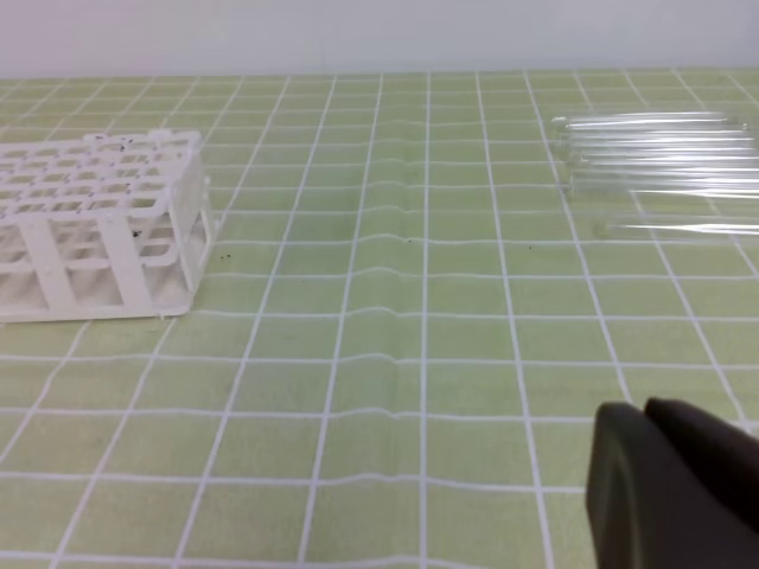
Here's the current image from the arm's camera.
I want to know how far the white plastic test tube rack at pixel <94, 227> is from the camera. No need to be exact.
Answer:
About 37 cm.
